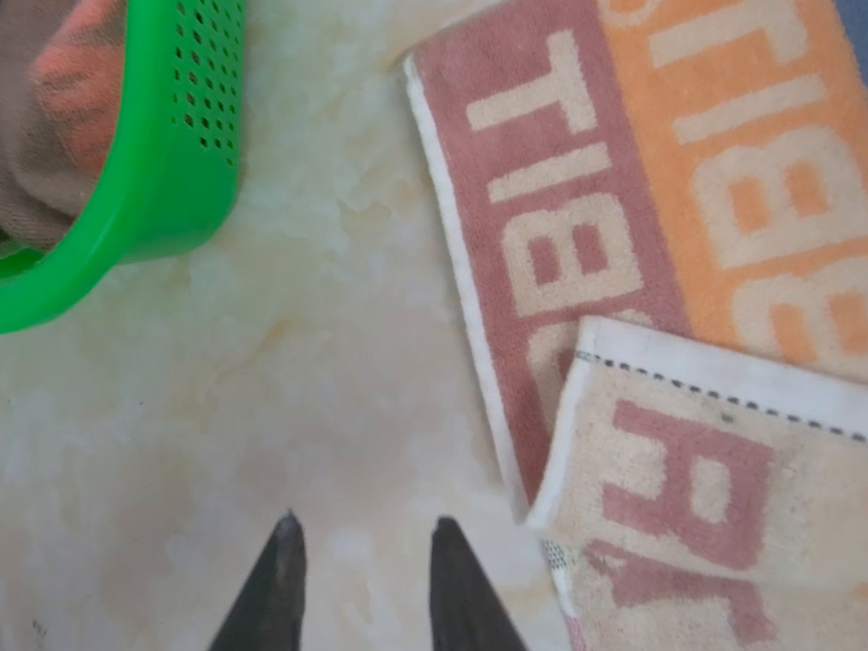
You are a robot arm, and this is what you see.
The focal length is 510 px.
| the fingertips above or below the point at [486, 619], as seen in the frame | Above. |
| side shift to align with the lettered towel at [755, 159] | 5.1 inches to the right. |
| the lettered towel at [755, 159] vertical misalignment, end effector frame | 1.6 inches up. |
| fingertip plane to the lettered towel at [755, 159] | 3.9 inches. |
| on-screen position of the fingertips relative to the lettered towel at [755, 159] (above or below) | Below. |
